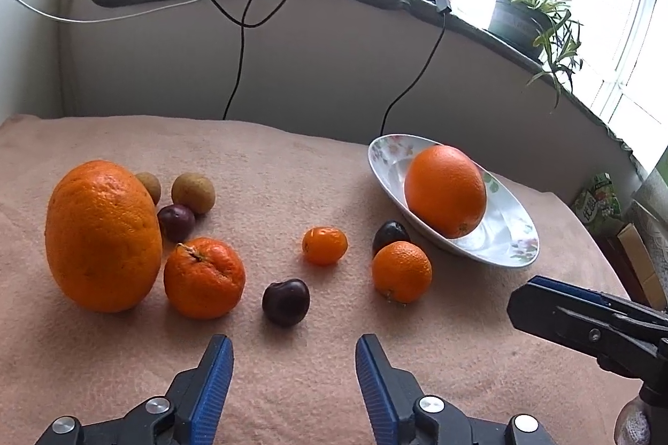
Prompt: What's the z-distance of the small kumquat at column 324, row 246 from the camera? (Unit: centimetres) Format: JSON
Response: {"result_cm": 19.3}

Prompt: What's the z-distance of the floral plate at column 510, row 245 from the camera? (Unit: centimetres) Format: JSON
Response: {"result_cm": 24.4}

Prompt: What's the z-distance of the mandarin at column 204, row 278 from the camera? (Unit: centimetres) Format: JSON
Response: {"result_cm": 14.6}

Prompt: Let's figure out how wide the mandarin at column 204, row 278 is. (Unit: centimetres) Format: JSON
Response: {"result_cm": 3.9}

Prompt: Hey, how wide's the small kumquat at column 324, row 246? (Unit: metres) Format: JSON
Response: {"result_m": 0.029}

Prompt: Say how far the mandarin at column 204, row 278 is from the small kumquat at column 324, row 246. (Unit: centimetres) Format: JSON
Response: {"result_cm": 7.7}

